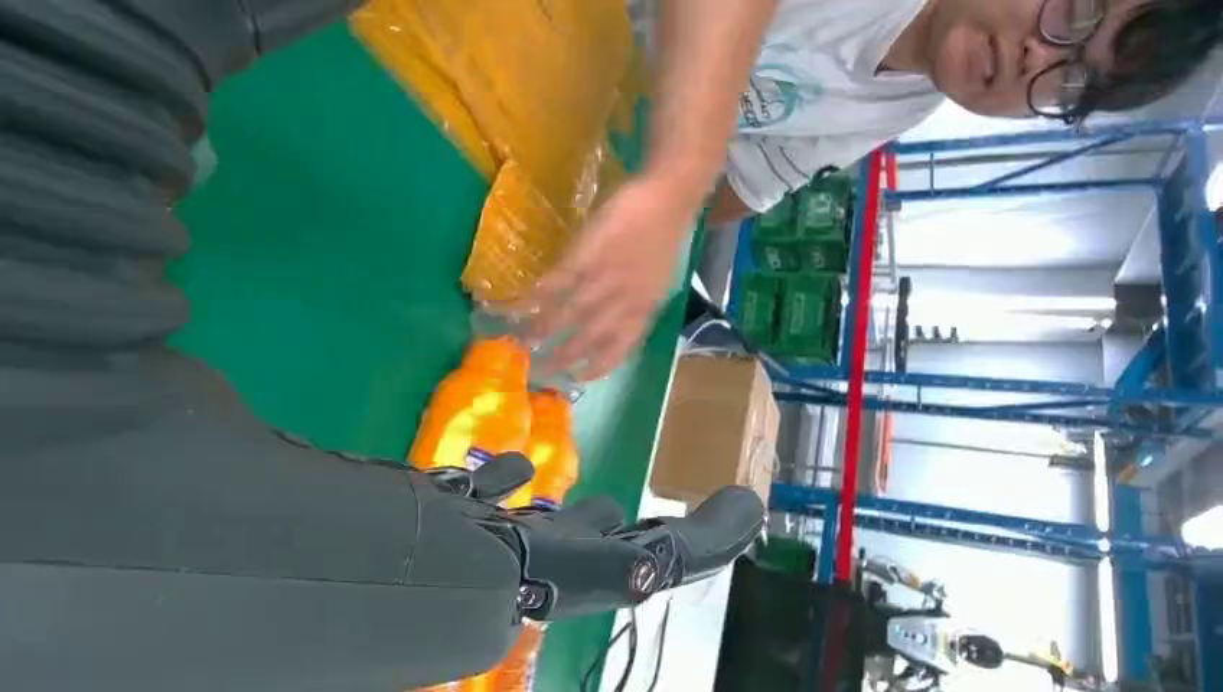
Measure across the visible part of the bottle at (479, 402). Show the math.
True size: about 7.5 cm
Endpoints: (430, 402), (530, 402)
Apparent size = 530 - 430 = 100 px
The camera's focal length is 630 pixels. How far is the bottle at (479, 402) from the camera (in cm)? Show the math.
Distance = focal length * true size / apparent size = 630 * 7.5 / 100 = 47.2 cm
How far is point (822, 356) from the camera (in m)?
2.57
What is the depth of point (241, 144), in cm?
33.3
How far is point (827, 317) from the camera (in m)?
2.63
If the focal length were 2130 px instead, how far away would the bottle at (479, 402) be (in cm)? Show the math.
Distance = focal length * true size / apparent size = 2130 * 7.5 / 100 = 159.8 cm
